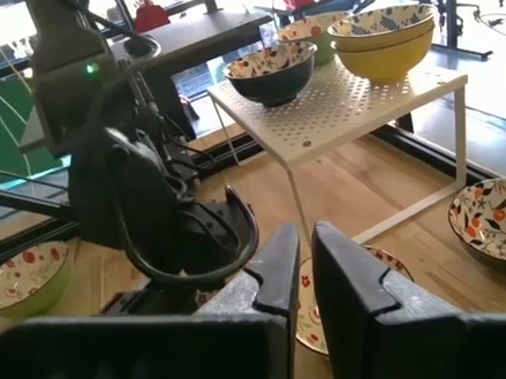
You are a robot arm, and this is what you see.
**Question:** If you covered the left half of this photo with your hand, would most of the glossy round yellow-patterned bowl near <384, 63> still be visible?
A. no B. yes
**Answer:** B

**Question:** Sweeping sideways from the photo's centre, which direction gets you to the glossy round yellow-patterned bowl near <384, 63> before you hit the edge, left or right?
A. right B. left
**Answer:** A

